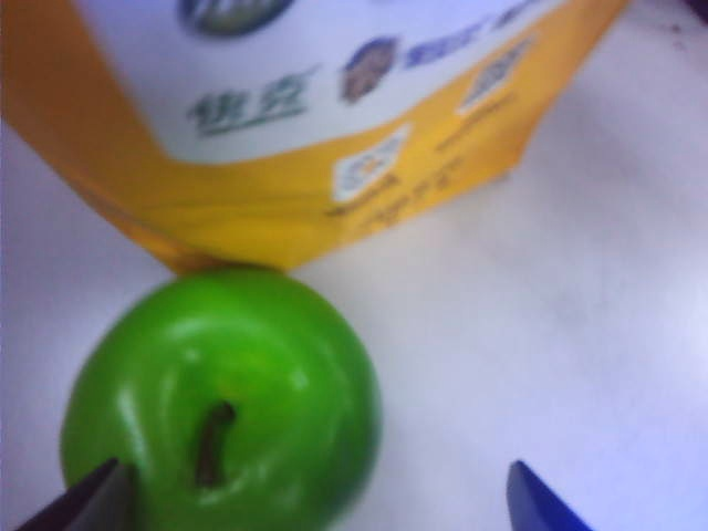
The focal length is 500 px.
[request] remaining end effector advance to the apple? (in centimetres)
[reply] 2.0
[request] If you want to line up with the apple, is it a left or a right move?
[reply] left
